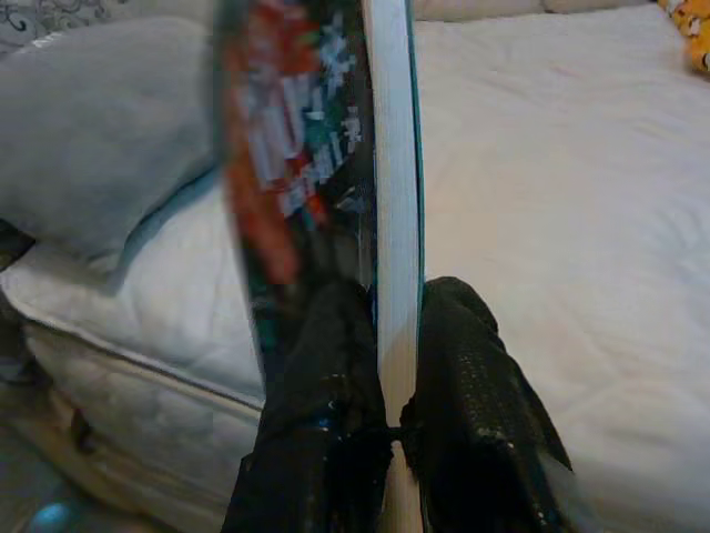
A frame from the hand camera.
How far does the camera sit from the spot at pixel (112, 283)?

Looks like 46.0 cm.

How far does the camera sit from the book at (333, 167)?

Looks like 11.5 cm.

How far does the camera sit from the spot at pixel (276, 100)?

Looks like 12.9 cm.

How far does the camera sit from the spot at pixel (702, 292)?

Looks like 35.7 cm.

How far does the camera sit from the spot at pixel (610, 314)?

Looks like 35.1 cm.

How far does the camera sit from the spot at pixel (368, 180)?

Looks like 9.0 cm.

